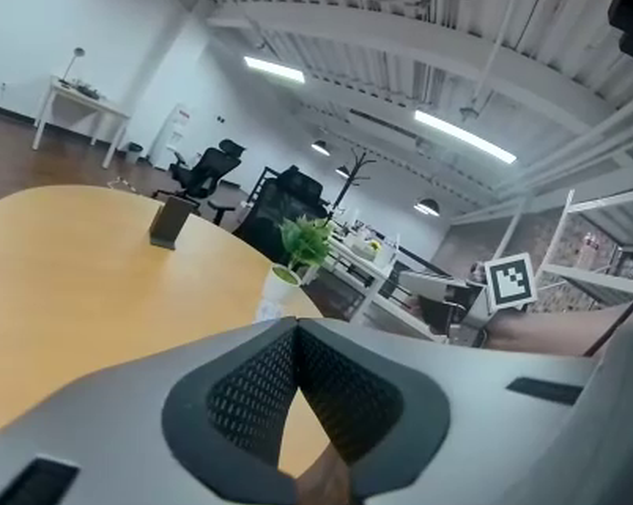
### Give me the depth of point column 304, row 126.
17.4 ft

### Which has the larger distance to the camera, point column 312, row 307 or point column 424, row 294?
point column 312, row 307

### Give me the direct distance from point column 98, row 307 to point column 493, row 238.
17.5 ft

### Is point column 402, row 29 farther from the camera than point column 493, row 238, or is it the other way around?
point column 493, row 238

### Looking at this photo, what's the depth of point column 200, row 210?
10.6 ft

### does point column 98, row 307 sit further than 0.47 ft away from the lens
yes

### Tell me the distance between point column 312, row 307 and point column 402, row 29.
8.2 ft

